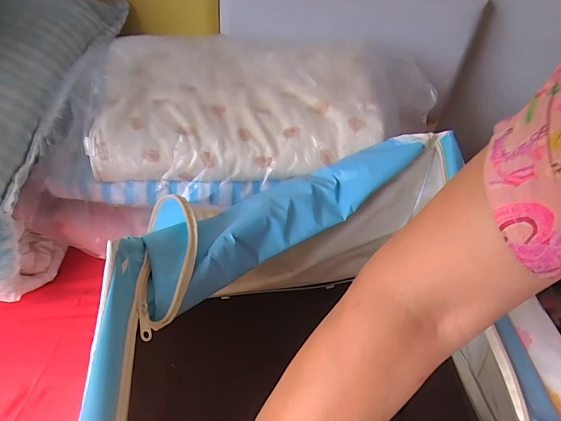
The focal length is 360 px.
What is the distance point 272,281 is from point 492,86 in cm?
74.0

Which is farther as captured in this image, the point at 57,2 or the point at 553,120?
the point at 57,2

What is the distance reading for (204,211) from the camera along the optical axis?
605 mm

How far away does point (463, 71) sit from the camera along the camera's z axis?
79.7 cm

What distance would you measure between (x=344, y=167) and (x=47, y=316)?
1.725 feet

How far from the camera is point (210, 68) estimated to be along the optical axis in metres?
0.563

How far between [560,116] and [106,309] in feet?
0.992

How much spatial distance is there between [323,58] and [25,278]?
0.603 metres

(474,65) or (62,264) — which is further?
(474,65)

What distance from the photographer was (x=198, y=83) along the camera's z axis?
558 millimetres

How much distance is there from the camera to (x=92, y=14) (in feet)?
1.870

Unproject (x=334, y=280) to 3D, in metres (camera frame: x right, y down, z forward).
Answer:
(0.091, 0.119, 0.603)

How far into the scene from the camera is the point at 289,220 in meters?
0.430

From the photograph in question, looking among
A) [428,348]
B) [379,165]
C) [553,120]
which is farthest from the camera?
[379,165]

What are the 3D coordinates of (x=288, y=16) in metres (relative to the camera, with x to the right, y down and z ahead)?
(0.018, -0.477, 0.896)

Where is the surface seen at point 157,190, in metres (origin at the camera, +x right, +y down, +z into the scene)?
(-0.186, -0.031, 0.532)

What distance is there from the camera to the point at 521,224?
0.176 meters

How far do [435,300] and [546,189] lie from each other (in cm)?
8.0

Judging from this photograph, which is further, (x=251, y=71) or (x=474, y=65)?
(x=474, y=65)

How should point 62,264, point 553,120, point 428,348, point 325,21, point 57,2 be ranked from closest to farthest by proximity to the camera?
point 553,120, point 428,348, point 57,2, point 62,264, point 325,21

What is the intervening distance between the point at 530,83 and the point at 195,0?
81.8cm

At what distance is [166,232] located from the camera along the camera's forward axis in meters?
0.391

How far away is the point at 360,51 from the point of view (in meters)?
0.599
